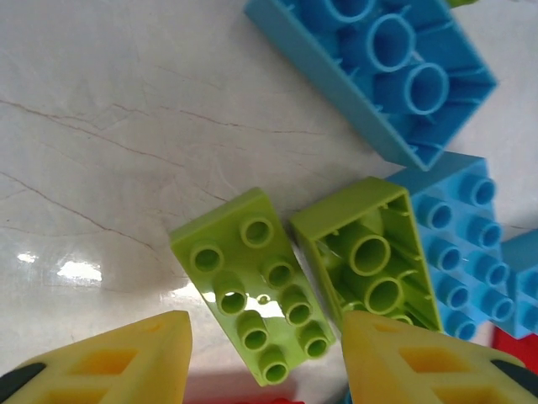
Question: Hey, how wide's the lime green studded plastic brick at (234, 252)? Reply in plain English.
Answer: My estimate is 1.2 in.

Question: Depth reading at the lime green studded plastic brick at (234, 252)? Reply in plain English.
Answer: Around 3.9 in.

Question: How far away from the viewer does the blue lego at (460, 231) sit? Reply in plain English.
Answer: Looks like 4.2 in.

